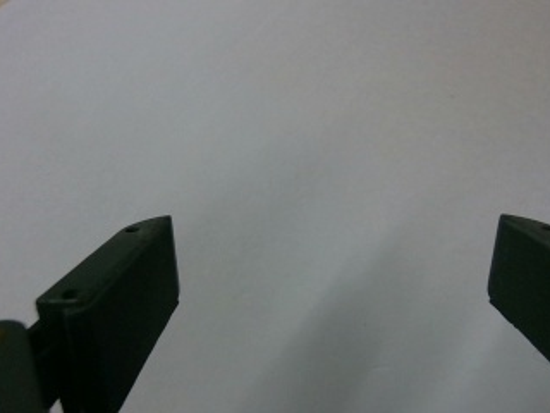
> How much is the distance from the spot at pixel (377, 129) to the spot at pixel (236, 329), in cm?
Roughly 11.7 centimeters.
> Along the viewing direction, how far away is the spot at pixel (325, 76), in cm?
Maybe 21.1 centimeters.
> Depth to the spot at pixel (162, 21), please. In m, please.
0.270 meters, roughly.
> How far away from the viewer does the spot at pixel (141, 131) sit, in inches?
I'd estimate 8.8 inches.
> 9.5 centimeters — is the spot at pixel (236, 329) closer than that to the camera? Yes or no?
No
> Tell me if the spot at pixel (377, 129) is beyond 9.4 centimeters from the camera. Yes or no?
Yes
